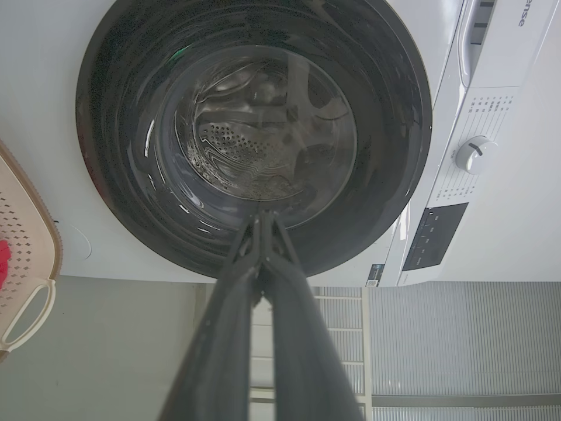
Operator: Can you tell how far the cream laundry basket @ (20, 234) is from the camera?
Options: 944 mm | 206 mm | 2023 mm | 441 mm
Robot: 441 mm
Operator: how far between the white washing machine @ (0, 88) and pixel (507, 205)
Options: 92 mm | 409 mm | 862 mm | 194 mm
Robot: 862 mm
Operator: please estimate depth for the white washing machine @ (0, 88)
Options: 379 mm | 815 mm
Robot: 379 mm
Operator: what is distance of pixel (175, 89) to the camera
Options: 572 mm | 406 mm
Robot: 406 mm
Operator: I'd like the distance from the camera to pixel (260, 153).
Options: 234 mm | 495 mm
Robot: 495 mm
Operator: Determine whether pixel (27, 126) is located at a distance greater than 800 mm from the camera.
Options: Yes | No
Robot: No
